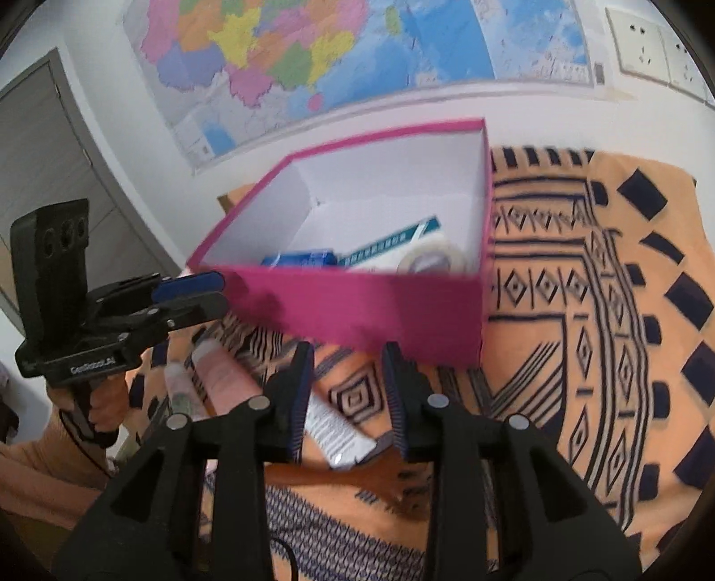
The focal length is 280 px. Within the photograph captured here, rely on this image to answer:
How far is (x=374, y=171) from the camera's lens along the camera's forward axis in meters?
0.354

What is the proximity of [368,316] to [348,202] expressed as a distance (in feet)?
0.919

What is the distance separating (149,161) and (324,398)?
1061 millimetres

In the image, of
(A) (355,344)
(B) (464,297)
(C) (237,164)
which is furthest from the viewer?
(C) (237,164)

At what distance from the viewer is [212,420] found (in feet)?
0.231

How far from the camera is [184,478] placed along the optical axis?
0.157ft

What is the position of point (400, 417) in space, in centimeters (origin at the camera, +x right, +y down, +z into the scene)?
(1.4, 4.0, 8.1)

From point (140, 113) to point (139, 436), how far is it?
2.980 ft

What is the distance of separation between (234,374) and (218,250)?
0.489 feet

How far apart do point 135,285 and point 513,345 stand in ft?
0.999

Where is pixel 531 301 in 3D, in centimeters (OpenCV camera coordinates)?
(15.2, 1.1, 20.6)

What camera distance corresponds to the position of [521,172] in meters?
0.270

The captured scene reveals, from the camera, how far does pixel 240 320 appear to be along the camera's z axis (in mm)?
329

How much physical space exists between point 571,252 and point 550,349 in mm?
119

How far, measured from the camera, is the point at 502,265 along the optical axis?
0.804 feet

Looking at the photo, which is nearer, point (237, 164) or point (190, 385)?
point (190, 385)

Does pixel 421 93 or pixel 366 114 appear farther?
pixel 366 114

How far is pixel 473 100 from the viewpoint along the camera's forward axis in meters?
0.262

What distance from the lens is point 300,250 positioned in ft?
1.249

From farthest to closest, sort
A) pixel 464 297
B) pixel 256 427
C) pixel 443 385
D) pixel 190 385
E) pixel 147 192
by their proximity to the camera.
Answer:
pixel 147 192 → pixel 190 385 → pixel 443 385 → pixel 464 297 → pixel 256 427

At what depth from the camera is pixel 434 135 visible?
0.280 metres

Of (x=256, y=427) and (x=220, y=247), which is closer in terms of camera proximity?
(x=256, y=427)

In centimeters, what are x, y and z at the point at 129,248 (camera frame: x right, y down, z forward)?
(-114.7, -20.3, 102.8)
